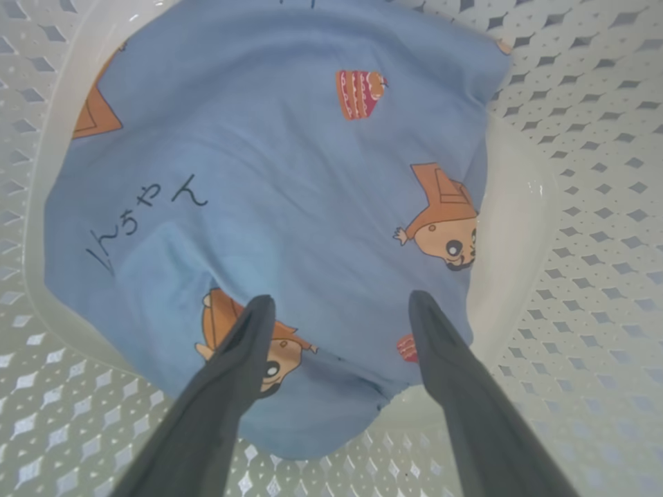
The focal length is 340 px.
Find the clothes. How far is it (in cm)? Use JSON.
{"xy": [297, 174], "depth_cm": 11.9}
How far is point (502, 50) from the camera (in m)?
0.120
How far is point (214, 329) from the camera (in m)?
0.127
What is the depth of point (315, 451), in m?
0.150
